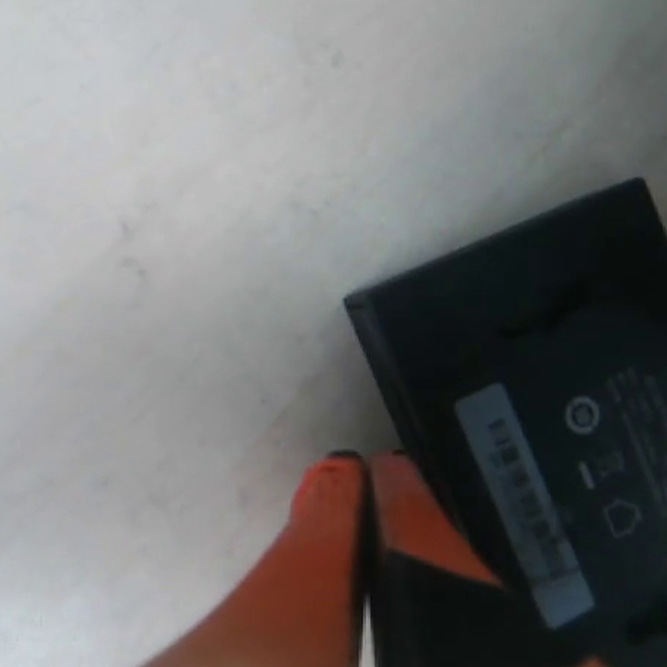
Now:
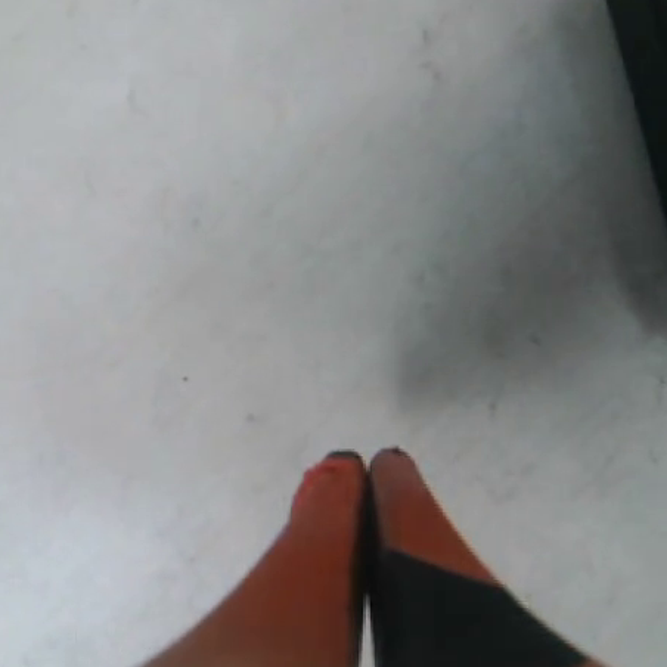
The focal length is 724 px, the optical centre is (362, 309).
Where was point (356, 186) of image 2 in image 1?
[43, 413]
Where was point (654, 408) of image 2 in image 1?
hidden
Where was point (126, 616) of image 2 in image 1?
out of view
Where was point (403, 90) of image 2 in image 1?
[100, 293]
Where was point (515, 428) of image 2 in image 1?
out of view
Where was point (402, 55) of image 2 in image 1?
[96, 252]
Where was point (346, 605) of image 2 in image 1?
on the gripper
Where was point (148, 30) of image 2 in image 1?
out of view
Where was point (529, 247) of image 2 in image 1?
[271, 466]
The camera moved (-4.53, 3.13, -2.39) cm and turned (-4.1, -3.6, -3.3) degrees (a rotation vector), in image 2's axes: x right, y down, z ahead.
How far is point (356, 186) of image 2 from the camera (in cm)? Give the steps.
Match in image 1: (43, 413)
Lens distortion: small
Corrected for the turn = (43, 413) rotated by (4.1, 3.6, 3.3) degrees = (94, 342)
Shift in x = 94 − 356 = -262 px
Pixels from centre = 94 − 362 = -268 px
Depth = (focal length × move right − pixels from centre × move ahead) / shift = (724 × (-4.53) − (-268) × (-2.39)) / (-262) = (-3279.72 − 640.52) / (-262) = -3920.24 / (-262) = 15.0 cm
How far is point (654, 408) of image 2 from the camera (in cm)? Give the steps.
Match in image 1: hidden, so can't triangulate
Depth by eye ≈ 16.2 cm
